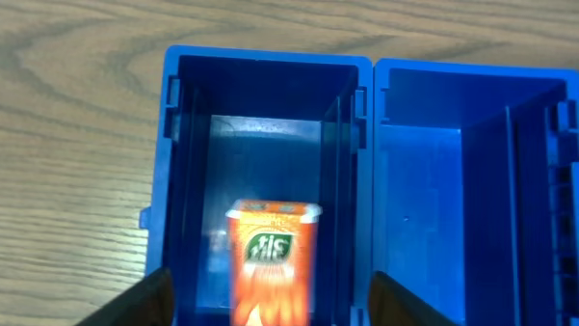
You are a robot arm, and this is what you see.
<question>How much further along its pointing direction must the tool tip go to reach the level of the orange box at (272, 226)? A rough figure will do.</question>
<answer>6 centimetres in the pointing direction.</answer>
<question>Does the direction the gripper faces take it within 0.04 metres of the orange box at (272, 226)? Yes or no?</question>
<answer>yes</answer>
